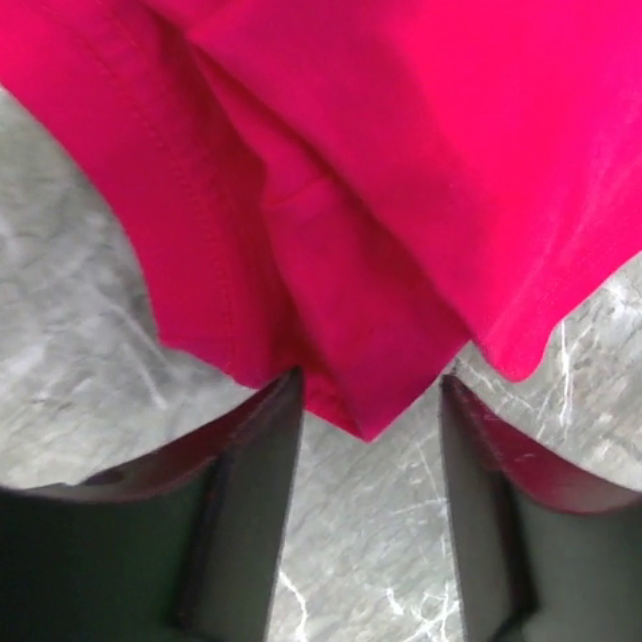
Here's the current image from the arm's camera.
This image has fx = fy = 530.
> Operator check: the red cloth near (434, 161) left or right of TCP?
Right.
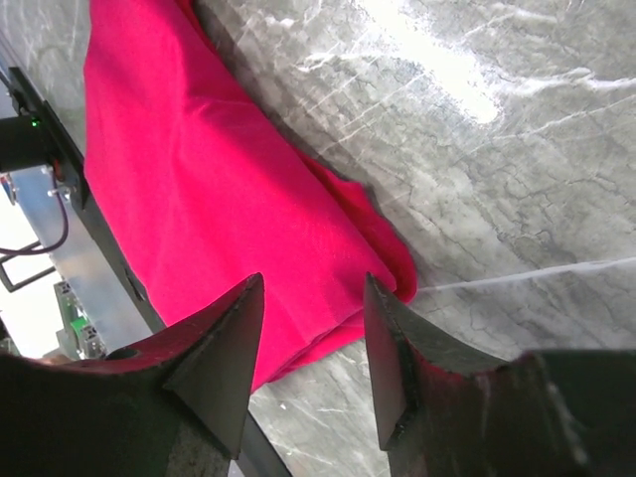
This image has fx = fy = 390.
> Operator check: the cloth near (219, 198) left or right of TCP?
Left.
